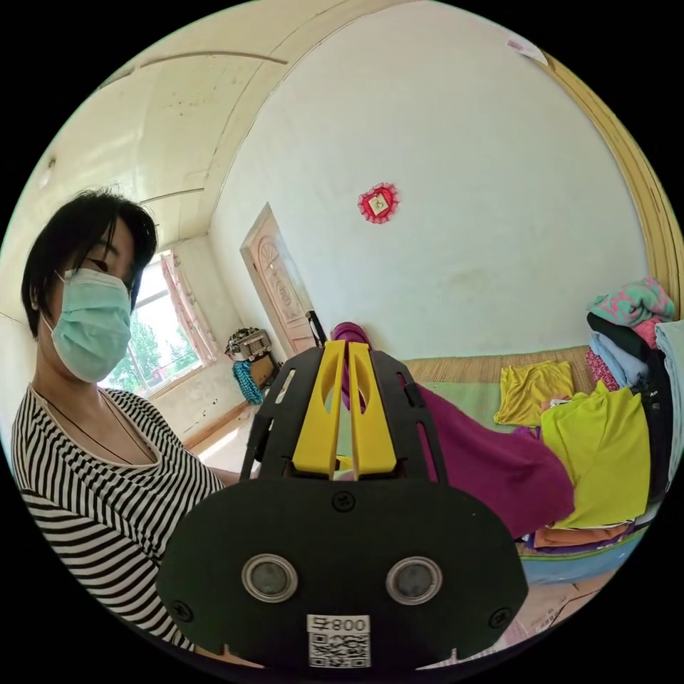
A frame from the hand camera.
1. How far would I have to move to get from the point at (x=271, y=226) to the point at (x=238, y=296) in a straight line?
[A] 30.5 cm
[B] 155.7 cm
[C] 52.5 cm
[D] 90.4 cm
B
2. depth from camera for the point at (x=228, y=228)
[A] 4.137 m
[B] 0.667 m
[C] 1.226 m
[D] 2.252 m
D
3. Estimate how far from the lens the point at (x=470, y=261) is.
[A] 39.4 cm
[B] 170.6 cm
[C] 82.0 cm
C
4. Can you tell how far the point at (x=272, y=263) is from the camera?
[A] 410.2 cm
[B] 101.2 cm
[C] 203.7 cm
C
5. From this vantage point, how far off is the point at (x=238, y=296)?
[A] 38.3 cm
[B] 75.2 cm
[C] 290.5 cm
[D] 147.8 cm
C
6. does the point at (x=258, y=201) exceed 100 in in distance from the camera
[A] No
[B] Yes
A
